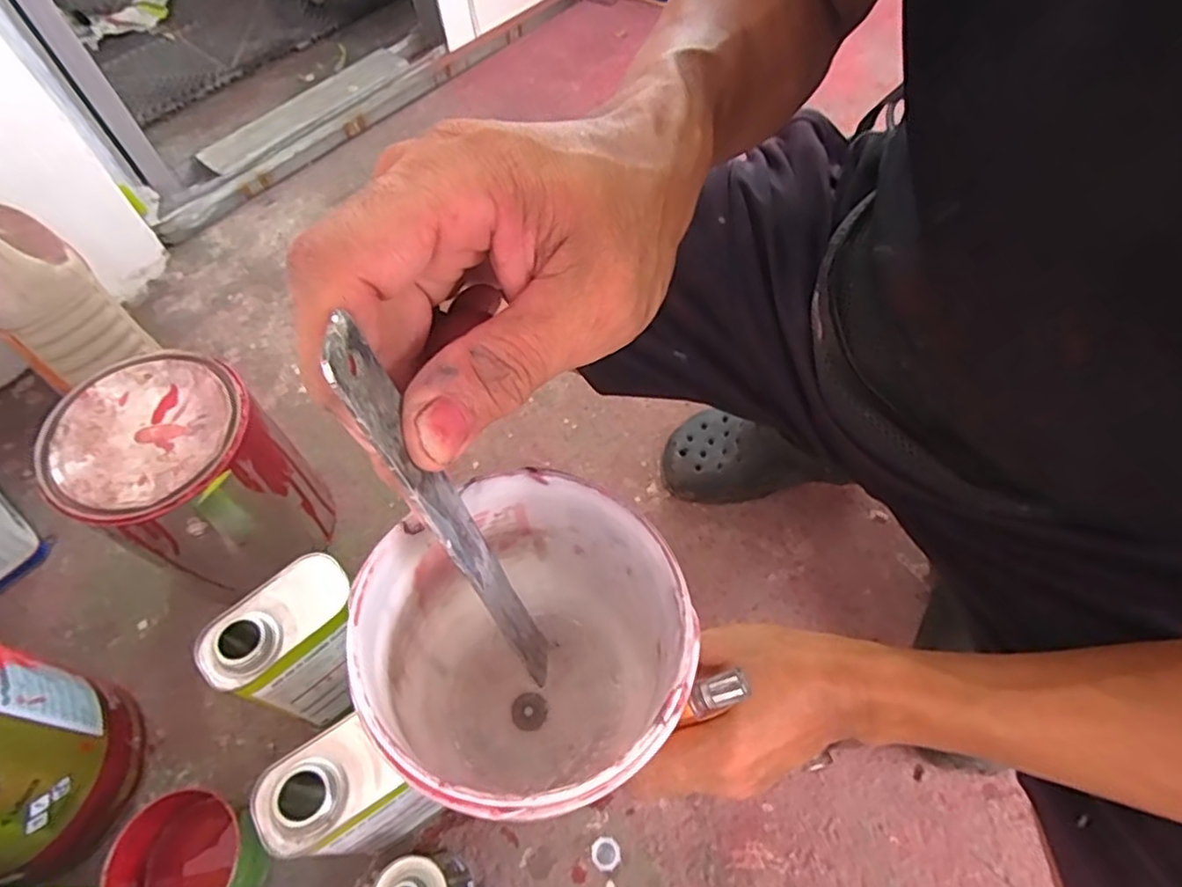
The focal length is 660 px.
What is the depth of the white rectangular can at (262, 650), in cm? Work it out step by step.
Endpoints: (319, 552), (319, 727)
Real span: about 14.6 cm
Span in the image = 727 - 552 = 175 px
Depth = focal length * real span / span in the image = 660 * 14.6 / 175 = 55.1 cm
